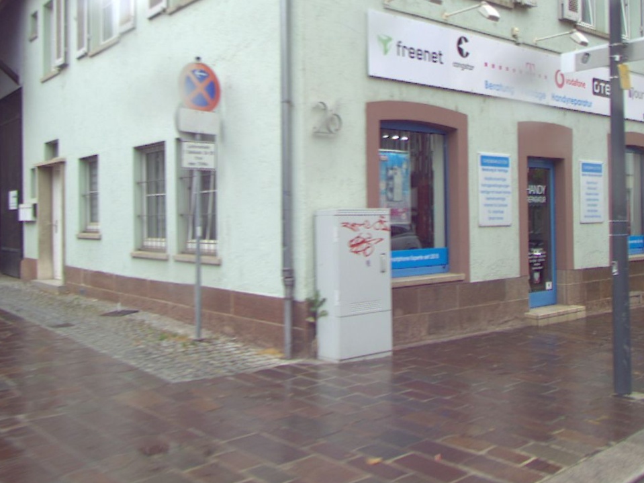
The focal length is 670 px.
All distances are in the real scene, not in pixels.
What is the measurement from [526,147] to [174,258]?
490cm

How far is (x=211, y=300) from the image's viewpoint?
8021 mm

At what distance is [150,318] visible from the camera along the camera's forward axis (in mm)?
8653

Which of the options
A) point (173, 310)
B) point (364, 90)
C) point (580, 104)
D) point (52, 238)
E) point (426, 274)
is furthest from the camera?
point (52, 238)

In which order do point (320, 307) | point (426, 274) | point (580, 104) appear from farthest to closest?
1. point (580, 104)
2. point (426, 274)
3. point (320, 307)

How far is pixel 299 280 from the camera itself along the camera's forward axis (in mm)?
6774

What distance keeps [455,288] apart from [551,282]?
7.90 feet

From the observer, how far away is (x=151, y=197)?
9.60 meters

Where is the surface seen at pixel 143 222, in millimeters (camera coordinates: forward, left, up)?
(9566, 2623, 264)

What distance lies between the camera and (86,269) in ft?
36.0

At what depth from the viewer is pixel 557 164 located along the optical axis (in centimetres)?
1004

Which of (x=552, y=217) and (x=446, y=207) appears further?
(x=552, y=217)

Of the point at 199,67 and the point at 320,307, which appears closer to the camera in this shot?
the point at 320,307

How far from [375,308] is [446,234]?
211 cm

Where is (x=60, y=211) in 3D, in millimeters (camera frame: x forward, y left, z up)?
(11747, 4760, 517)

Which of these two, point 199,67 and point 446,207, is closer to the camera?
point 199,67

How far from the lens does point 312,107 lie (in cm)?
673

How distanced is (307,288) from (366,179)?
4.47ft

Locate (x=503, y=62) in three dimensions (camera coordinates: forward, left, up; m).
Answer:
(8.81, -2.33, 2.24)

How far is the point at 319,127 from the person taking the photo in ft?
22.3

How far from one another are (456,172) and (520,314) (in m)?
2.14

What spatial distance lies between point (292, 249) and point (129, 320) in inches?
120

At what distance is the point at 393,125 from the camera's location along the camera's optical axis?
25.4 ft
